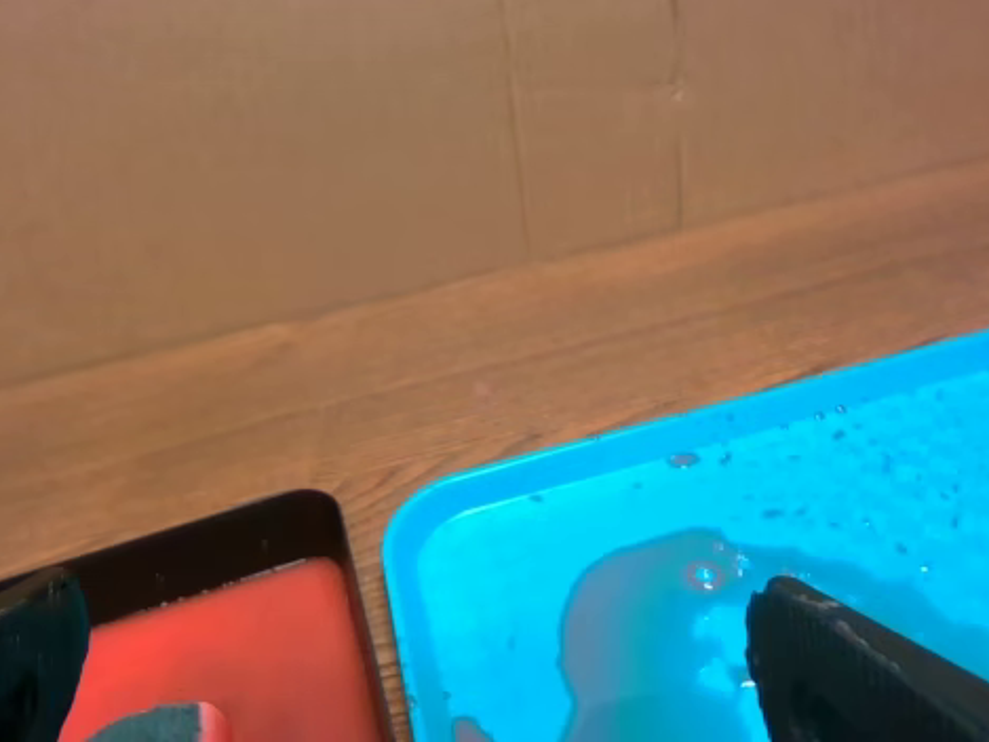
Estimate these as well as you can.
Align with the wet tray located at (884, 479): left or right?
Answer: It's right for the wet tray located at (884, 479).
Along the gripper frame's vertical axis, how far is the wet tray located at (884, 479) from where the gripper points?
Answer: The gripper should go 5 in down.
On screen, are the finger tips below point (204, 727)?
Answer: No.
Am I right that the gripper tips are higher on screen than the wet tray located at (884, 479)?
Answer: No.
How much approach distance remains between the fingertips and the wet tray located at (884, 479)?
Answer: Close to 8 in.
